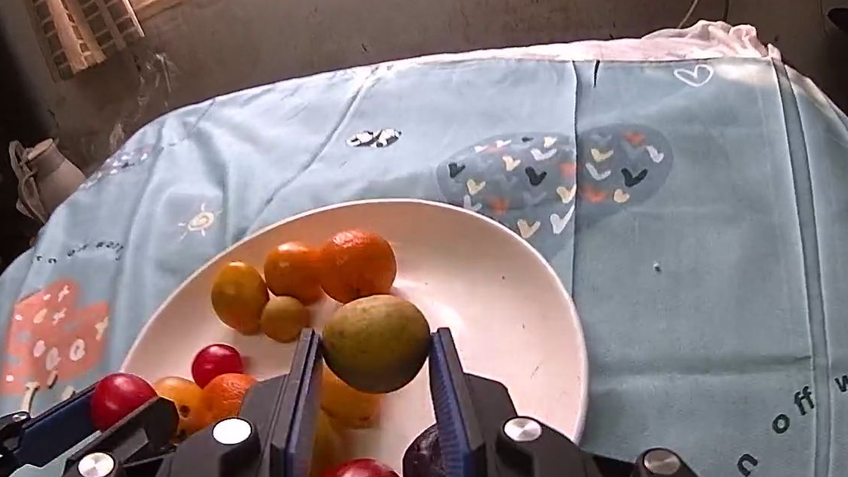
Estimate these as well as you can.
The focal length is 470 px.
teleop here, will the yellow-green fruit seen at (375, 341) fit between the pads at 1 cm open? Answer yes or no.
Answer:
no
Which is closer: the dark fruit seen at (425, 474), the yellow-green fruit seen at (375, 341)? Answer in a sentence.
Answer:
The closer one is the yellow-green fruit.
